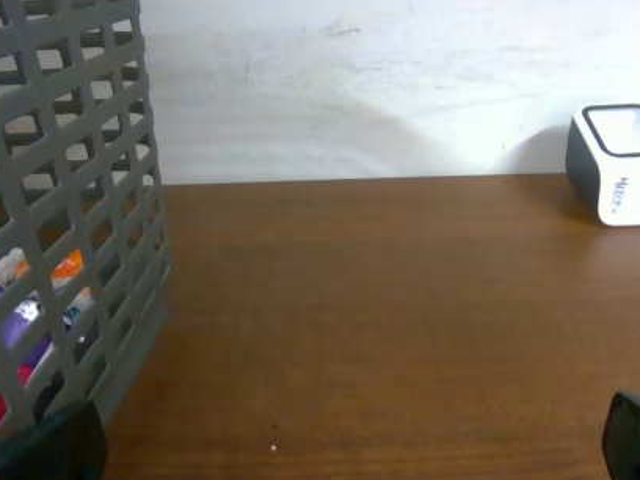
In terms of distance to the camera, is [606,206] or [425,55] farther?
[425,55]

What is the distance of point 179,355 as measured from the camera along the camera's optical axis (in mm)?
372

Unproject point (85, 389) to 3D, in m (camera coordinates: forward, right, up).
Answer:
(0.284, -0.126, -0.081)

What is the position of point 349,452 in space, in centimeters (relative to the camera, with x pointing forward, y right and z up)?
(28.8, 1.7, -12.1)

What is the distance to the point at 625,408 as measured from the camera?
0.09 meters

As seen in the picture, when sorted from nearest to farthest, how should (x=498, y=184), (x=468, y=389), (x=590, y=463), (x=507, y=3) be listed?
(x=590, y=463)
(x=468, y=389)
(x=507, y=3)
(x=498, y=184)

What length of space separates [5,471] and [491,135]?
23.28 inches

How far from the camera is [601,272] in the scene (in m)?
0.41

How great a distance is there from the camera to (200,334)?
0.39 metres

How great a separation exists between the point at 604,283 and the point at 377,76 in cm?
32.4

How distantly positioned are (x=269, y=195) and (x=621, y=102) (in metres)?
0.41

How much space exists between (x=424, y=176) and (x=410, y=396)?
1.176 ft

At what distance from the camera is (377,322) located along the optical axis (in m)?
0.39

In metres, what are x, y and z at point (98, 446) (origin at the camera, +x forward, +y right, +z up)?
(0.097, -0.041, -0.039)

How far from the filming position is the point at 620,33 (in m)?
0.52

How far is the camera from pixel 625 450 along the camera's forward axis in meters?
0.08

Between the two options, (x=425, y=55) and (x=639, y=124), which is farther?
(x=425, y=55)

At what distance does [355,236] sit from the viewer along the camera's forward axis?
501mm

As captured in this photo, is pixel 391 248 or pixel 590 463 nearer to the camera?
pixel 590 463

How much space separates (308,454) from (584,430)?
0.16 m

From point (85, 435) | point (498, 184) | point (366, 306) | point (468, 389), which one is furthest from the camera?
point (498, 184)

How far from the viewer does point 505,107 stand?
0.57 metres

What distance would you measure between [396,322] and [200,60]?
38.1cm
